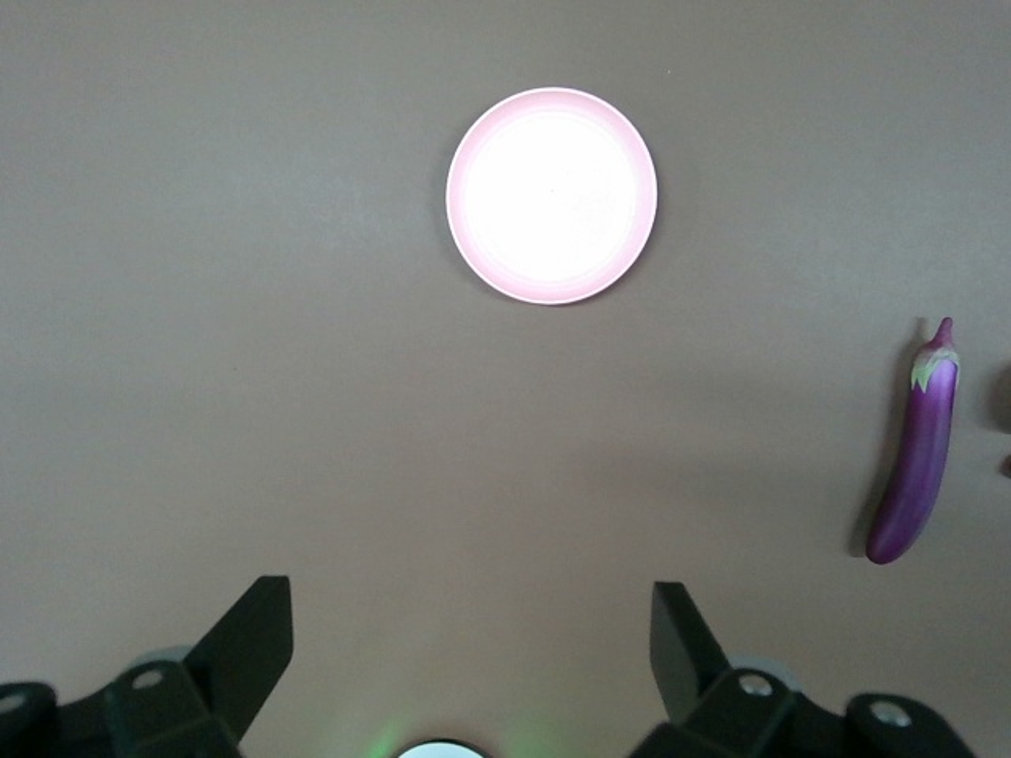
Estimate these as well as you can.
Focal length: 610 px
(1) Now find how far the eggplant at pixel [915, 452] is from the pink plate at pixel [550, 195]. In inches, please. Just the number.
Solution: 17.1
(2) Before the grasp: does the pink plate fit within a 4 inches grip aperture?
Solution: no
